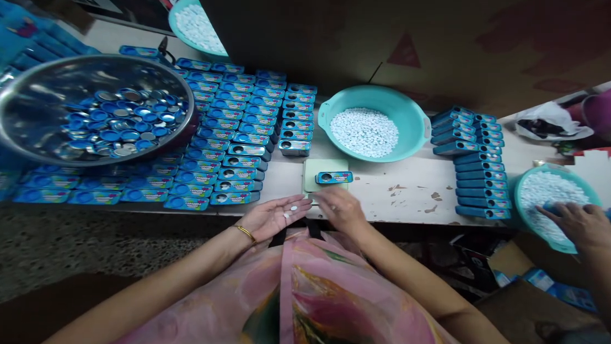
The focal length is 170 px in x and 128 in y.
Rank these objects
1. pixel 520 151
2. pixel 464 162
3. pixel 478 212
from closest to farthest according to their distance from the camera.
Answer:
pixel 478 212
pixel 464 162
pixel 520 151

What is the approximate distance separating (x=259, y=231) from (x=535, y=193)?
2.570ft

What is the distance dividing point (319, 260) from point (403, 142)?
50.6cm

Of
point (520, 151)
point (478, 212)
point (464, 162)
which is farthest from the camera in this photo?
point (520, 151)

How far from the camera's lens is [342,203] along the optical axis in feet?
0.971

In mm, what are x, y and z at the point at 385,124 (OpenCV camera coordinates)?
(280, -220, 555)

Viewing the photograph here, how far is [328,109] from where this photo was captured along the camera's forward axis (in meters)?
0.452

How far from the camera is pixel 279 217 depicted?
366 mm

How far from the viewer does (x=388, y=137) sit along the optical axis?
0.550 metres

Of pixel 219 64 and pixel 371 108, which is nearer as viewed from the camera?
pixel 219 64

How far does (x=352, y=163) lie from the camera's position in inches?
21.30

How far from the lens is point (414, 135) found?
483 millimetres

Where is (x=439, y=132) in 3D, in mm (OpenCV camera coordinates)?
(470, -182, 534)

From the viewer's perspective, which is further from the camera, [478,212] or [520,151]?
[520,151]

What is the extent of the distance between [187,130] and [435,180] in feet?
2.477

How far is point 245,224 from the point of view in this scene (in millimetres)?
316

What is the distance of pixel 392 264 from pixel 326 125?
40.1 centimetres

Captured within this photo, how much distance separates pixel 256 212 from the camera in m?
0.328

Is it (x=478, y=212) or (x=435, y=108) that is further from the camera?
(x=435, y=108)

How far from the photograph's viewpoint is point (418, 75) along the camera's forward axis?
397 millimetres

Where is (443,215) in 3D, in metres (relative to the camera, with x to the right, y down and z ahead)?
(0.458, 0.192, 0.540)

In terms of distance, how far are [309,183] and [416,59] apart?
1.612ft

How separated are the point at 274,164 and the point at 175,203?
0.251m
